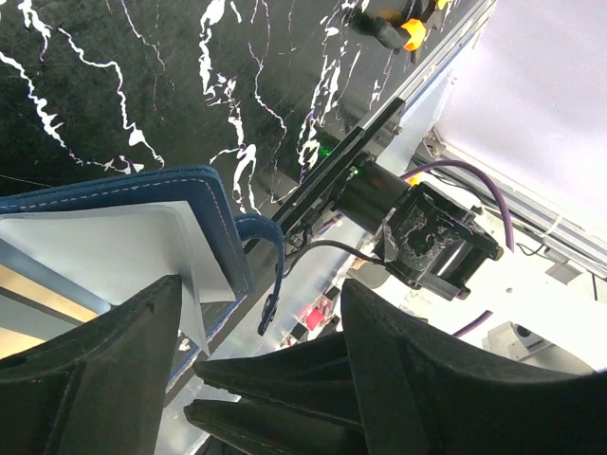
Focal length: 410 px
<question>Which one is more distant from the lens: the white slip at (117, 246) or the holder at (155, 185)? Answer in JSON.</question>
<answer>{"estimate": "white slip"}</answer>
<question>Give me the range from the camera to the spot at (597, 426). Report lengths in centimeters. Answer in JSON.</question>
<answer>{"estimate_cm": 4.1}</answer>
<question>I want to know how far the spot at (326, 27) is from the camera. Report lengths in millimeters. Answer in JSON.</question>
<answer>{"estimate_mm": 228}</answer>
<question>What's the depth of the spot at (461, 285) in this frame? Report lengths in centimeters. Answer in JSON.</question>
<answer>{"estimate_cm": 37.6}</answer>
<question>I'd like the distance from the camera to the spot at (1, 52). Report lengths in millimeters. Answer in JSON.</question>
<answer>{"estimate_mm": 97}</answer>
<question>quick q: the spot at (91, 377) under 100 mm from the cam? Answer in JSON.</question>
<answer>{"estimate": true}</answer>
